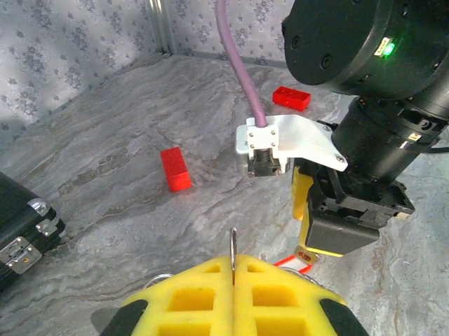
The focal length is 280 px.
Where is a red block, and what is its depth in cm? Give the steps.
Location: (175, 168)
Endpoints: (165, 172), (186, 166)
Size in the image = √((186 − 165)² + (172 − 166)²) = 22 px
Actual size ≈ 2.9 cm
Depth = focal length × actual size / size in the image = 280 × 2.9 / 22 = 36.9 cm
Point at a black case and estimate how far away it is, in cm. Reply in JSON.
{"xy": [31, 227], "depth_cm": 28.8}
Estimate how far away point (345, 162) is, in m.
0.191
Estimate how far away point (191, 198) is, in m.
0.373
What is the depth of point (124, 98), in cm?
59.1
